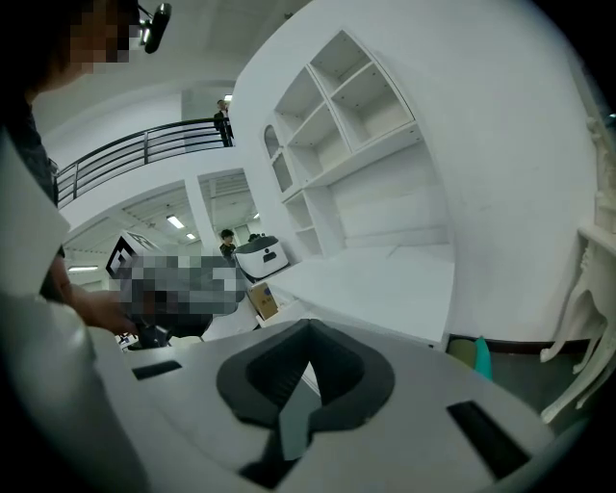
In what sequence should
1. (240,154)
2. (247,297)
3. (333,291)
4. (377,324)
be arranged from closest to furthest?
(377,324), (333,291), (247,297), (240,154)

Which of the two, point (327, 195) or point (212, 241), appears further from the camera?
point (212, 241)

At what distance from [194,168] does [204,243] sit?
121.0 centimetres

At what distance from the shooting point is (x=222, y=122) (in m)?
2.159

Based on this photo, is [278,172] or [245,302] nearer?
[278,172]

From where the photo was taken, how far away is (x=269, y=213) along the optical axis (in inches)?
77.43

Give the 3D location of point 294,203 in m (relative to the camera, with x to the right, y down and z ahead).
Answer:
(-0.126, -0.358, 1.151)

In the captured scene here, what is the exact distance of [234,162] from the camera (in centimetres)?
214.1

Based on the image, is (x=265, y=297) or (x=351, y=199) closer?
(x=351, y=199)

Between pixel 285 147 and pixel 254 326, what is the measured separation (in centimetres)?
162.9

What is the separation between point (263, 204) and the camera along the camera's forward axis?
2052 millimetres

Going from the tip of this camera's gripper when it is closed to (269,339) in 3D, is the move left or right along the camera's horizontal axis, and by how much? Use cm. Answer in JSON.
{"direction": "left", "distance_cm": 1.8}

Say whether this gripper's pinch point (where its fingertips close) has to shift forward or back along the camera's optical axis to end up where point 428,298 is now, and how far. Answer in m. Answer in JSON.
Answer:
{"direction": "forward", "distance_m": 0.214}

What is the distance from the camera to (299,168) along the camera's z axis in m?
0.892

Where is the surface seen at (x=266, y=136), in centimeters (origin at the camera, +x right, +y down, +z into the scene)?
(-35.0, -89.8, 97.9)

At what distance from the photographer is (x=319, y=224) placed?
95.1 centimetres

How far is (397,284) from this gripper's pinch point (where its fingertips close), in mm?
466

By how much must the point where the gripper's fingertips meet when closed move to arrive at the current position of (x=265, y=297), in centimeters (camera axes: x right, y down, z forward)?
(-39.6, 39.8, 114.7)

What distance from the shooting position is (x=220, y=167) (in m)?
2.017

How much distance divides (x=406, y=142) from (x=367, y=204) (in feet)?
1.392

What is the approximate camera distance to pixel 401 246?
754 mm

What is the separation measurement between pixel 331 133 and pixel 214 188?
2.936m

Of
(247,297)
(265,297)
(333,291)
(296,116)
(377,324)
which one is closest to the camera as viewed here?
(377,324)

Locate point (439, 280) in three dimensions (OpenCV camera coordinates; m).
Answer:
(0.412, 0.105, 0.364)

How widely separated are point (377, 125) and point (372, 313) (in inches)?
34.69

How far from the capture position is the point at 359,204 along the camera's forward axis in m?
0.897

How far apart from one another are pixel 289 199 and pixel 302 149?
1.230ft
